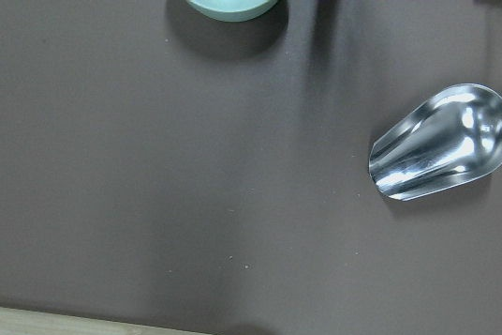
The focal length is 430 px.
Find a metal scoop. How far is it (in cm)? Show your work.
Pixel: (445, 141)
Endpoints: (468, 84), (496, 168)
Size in the image = √((496 − 468)² + (168 − 84)²) = 89 px
True size ≈ 9.0 cm
Depth = focal length × true size ÷ size in the image = 430 × 9.0 ÷ 89 = 43.5 cm
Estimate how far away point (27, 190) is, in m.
0.453
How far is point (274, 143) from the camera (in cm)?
46.9
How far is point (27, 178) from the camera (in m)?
0.454
